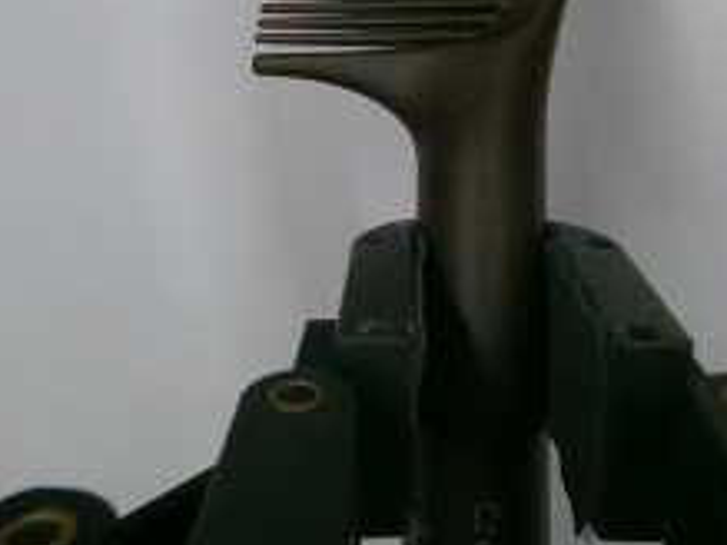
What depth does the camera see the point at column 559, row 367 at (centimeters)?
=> Maybe 8.4 cm.
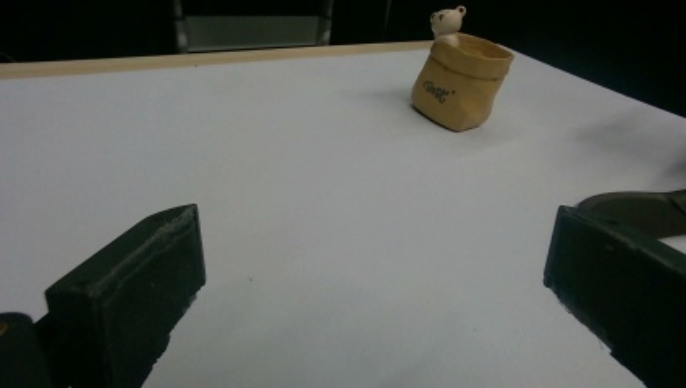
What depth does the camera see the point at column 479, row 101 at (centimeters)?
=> Maybe 34.3 cm.
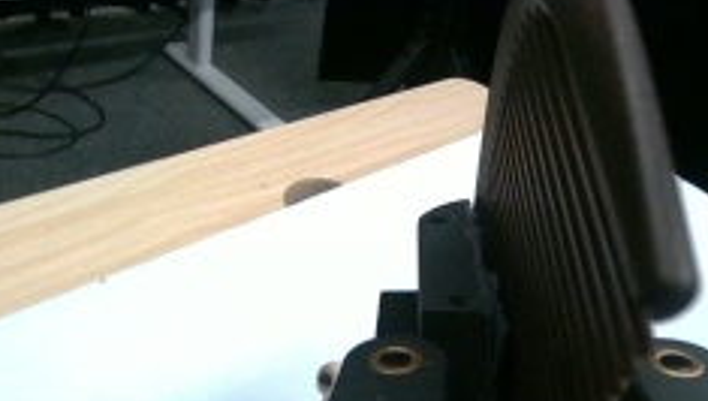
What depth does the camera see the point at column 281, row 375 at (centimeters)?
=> Maybe 28.6 cm.
